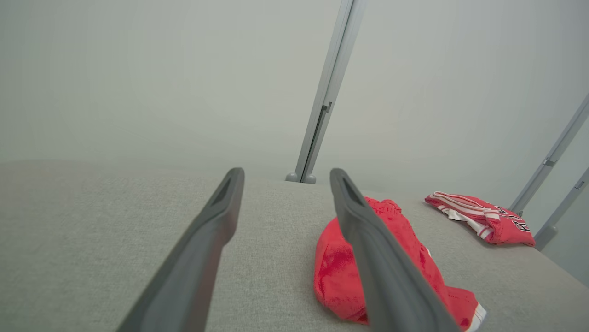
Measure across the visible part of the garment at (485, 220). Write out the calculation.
Physical span ≈ 24.6 cm
Edges: (426, 197), (534, 240)
Span in pixels = sqrt((534 - 426)^2 + (240 - 197)^2) = 116 px
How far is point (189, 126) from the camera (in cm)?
65.7
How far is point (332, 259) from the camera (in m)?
0.238
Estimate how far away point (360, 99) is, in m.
0.706
